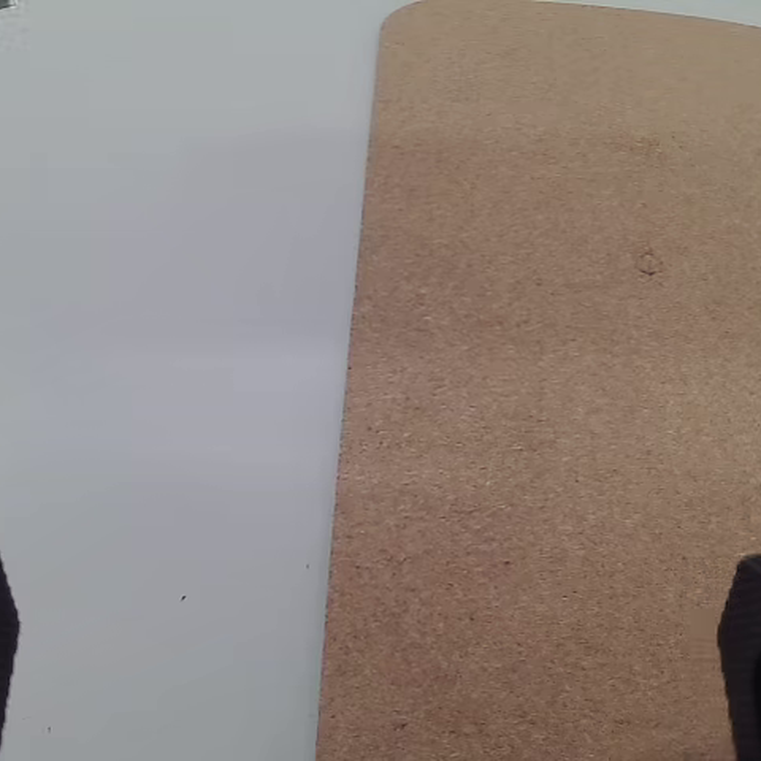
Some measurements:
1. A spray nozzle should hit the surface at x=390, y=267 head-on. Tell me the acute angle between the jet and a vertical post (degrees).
0
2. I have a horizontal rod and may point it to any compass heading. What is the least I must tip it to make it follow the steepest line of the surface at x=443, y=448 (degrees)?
1
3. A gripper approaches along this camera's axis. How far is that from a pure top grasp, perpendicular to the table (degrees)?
30
